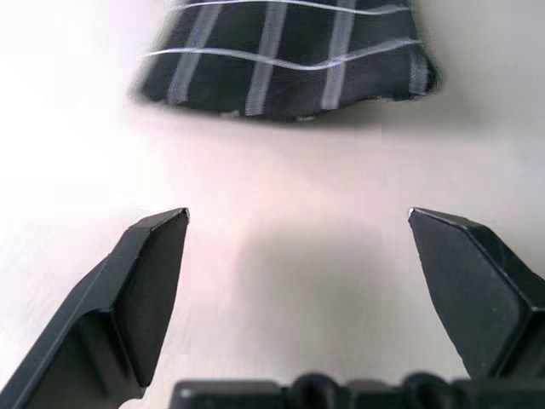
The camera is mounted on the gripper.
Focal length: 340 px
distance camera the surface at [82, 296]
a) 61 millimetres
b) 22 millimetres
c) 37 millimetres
a
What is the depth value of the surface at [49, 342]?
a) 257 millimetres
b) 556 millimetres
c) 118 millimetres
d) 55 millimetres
d
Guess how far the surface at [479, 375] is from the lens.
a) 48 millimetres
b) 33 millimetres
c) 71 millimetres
c
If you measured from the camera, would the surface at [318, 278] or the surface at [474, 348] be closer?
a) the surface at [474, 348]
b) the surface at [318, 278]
a
